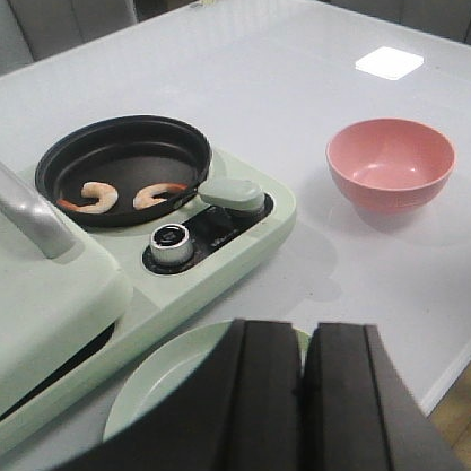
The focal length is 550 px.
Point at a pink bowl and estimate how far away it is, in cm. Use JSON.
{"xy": [391, 164], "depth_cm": 63.3}
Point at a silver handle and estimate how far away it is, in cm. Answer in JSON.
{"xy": [15, 198], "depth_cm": 38.5}
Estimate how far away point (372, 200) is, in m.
0.545
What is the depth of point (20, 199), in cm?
38.5
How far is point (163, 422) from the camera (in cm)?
7.7
